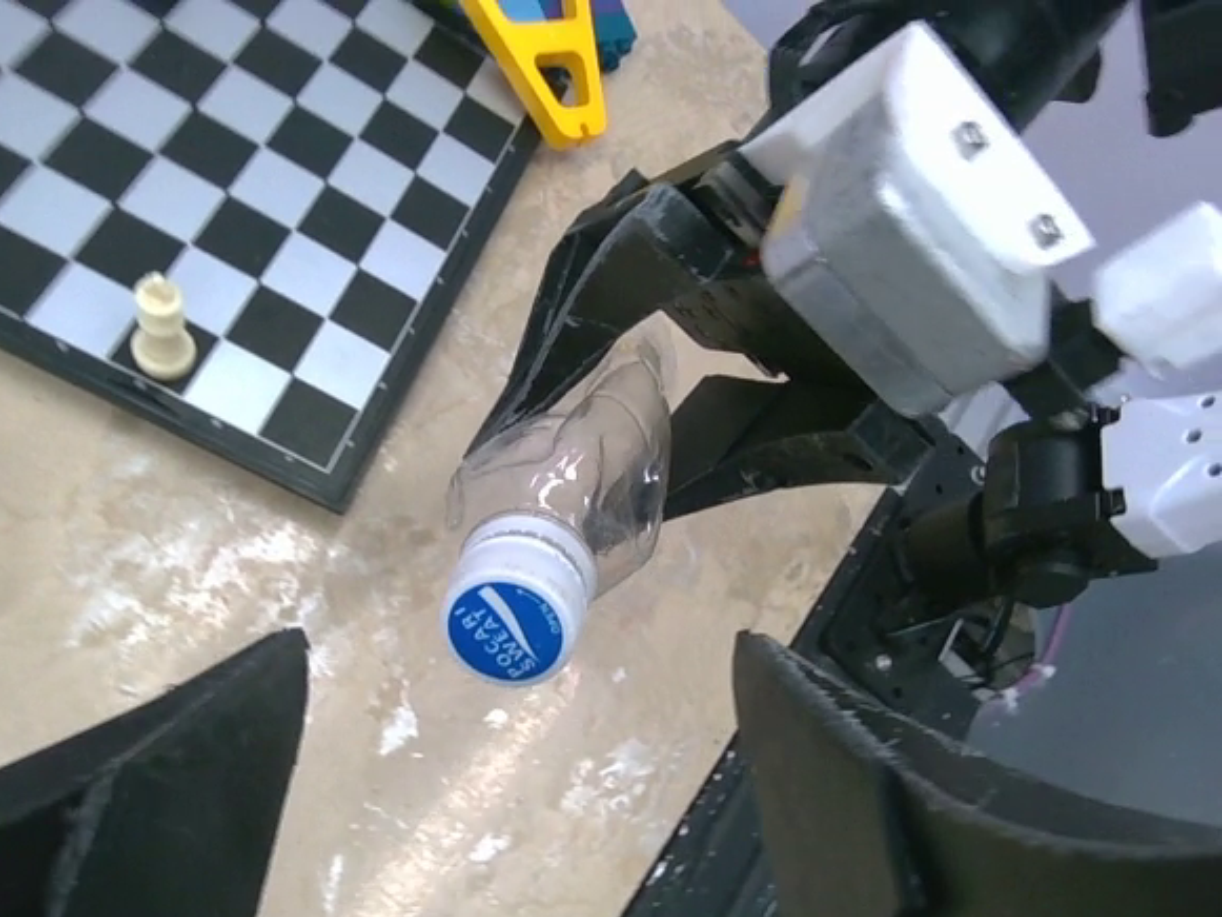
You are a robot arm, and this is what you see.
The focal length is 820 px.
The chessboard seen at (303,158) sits 42.2 cm from the camera.
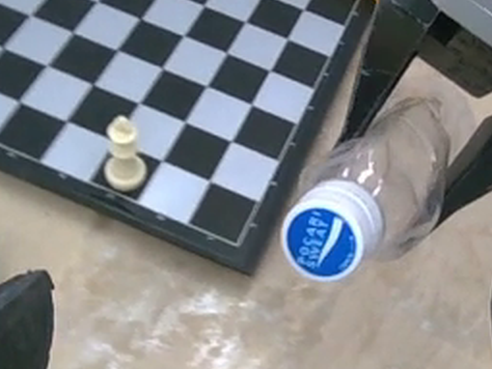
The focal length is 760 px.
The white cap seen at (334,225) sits 24.9 cm from the camera.
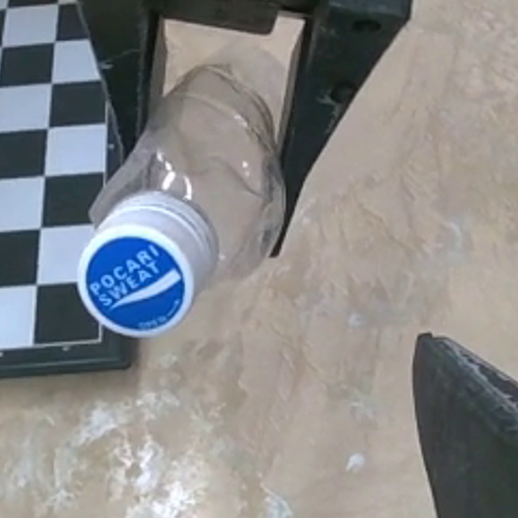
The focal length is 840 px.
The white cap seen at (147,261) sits 19.9 cm from the camera.
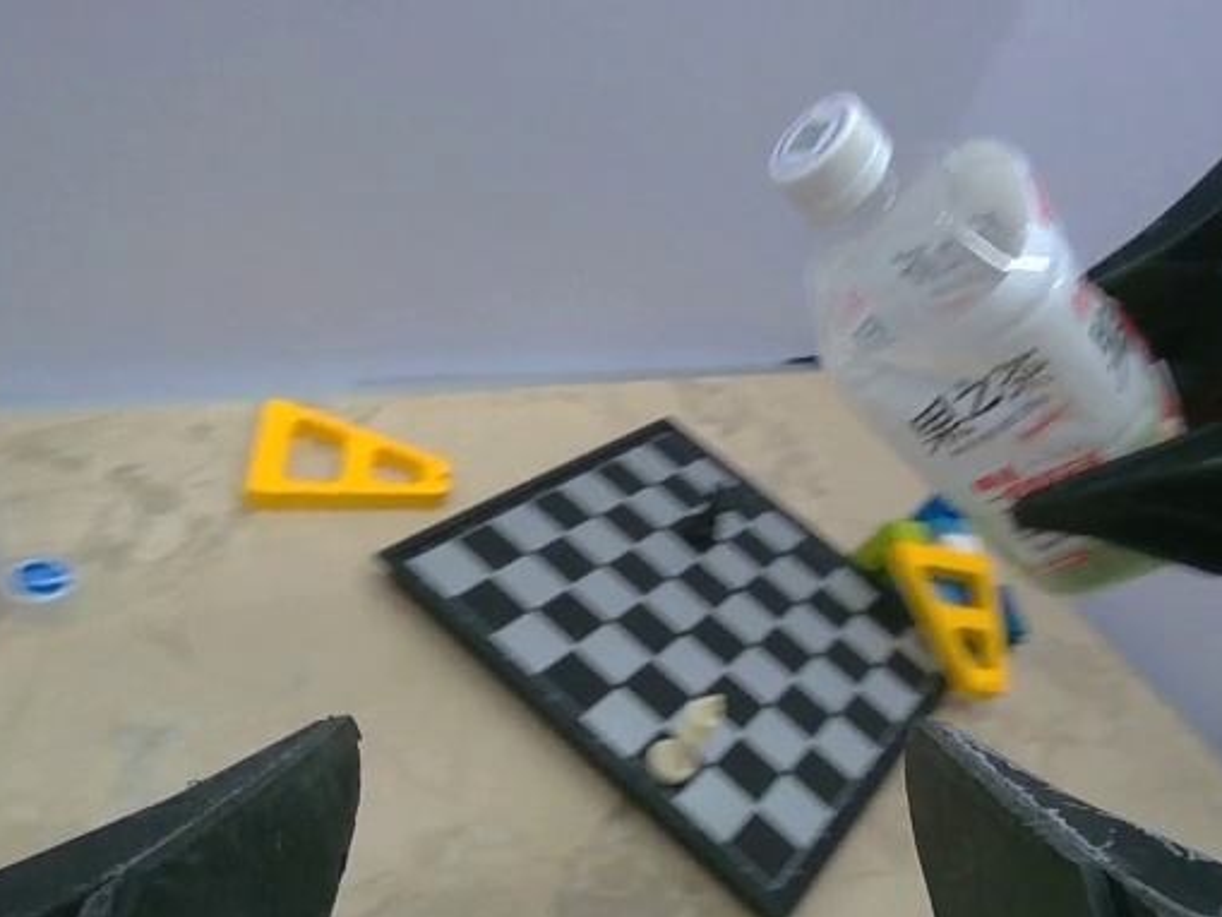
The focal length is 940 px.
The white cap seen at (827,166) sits 25.2 cm from the camera.
